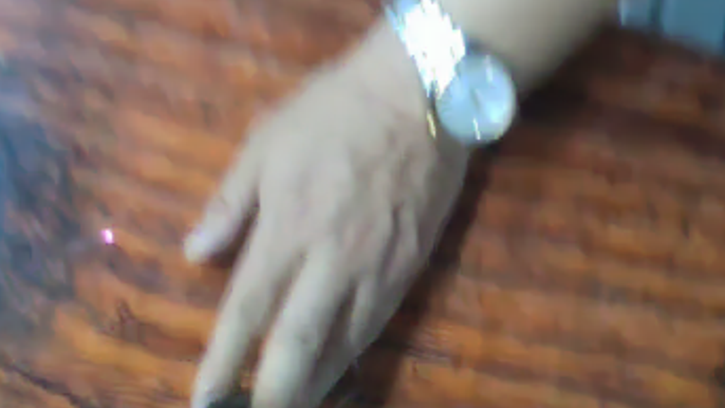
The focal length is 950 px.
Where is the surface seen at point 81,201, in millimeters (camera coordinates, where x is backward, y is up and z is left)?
(-454, 1, 128)

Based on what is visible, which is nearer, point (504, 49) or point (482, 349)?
point (504, 49)

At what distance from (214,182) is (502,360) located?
0.160 meters

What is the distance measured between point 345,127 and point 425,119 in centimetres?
3.4

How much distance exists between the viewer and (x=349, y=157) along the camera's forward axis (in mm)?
400

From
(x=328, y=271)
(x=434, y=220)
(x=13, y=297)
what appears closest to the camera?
(x=328, y=271)

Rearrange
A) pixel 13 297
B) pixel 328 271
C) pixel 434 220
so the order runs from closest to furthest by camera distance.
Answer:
pixel 328 271, pixel 434 220, pixel 13 297

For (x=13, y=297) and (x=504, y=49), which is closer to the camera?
(x=504, y=49)

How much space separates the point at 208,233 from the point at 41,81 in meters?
0.108

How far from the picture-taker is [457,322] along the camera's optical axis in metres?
0.453

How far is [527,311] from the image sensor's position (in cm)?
45.5

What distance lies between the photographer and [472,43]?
1.298 ft

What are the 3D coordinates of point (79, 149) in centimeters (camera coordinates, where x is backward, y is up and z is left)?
(-45.7, 2.5, 13.0)

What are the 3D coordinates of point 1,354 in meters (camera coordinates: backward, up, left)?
(-0.444, -0.067, 0.160)

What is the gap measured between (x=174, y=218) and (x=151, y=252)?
0.061 ft

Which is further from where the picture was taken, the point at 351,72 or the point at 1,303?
the point at 1,303

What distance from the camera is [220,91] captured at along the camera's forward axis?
0.464 metres

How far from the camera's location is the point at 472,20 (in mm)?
394

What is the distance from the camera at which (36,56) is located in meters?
0.463

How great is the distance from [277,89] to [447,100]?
0.343 feet

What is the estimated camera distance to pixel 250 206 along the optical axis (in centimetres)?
43.0

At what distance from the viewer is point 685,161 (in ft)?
1.538
